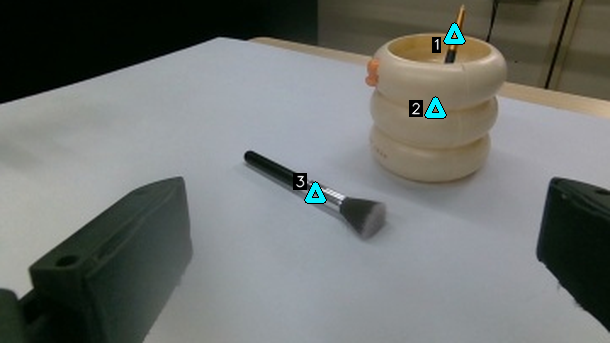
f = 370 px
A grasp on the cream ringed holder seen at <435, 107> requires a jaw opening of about 9.5 cm.
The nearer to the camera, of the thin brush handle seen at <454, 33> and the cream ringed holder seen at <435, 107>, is the cream ringed holder.
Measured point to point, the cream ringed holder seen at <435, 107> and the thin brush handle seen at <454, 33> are 8.8 cm apart.
